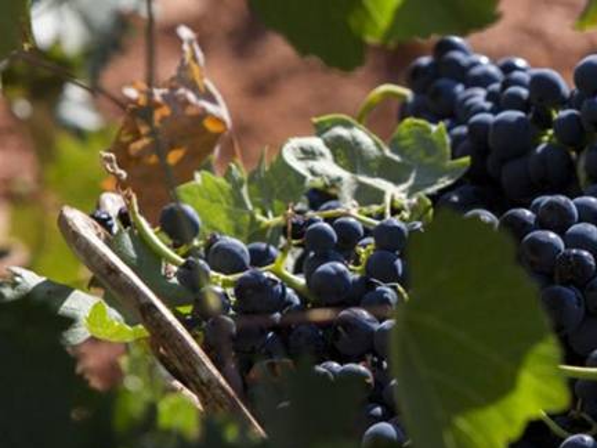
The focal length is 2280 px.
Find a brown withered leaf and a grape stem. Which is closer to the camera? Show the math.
Brown withered leaf: pixel (170, 127), depth ≈ 86.8 cm
Grape stem: pixel (213, 275), depth ≈ 72.9 cm
Depths: 72.9 < 86.8
Closer to the camera: grape stem
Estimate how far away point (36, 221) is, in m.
1.022
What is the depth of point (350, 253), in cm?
74.2
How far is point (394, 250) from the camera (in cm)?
72.6
